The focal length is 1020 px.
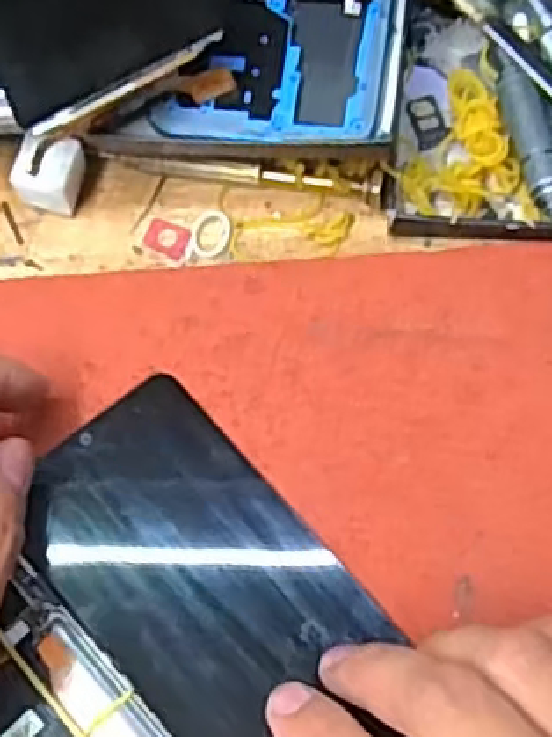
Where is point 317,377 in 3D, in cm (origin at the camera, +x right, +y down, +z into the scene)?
(1.3, 0.3, 32.2)

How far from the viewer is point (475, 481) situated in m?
0.309

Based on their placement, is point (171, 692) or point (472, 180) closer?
point (171, 692)

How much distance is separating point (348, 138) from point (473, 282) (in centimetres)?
6.2

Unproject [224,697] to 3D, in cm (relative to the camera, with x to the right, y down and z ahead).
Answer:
(-1.5, 9.3, 29.0)

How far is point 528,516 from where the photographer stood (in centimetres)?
30.5

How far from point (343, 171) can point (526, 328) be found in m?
0.080

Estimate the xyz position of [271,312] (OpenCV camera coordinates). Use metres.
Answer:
(-0.001, -0.018, 0.330)

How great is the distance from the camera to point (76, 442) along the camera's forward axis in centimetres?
31.6

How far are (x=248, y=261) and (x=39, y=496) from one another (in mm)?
103

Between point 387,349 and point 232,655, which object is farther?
point 387,349

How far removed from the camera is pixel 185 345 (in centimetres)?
32.9

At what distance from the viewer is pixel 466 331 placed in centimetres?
32.3

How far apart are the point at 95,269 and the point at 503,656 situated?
0.605ft

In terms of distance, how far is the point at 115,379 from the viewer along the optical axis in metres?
0.326

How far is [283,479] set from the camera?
314 mm

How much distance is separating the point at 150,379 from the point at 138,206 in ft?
0.210

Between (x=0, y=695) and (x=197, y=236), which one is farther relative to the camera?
(x=197, y=236)

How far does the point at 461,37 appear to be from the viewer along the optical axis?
1.165ft

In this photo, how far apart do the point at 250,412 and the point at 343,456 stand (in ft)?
0.105

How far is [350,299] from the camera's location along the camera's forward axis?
1.080 feet
